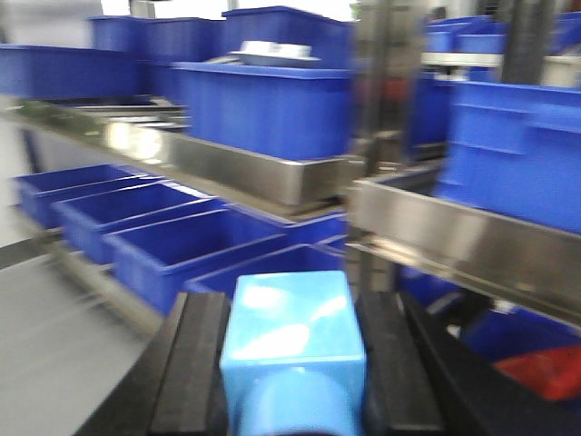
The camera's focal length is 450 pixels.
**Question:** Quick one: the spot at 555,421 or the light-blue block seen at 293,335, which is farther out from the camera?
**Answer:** The light-blue block seen at 293,335.

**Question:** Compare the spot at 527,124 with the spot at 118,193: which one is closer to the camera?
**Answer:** The spot at 527,124.

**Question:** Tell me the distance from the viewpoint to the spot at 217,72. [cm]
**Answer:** 88.7 cm.

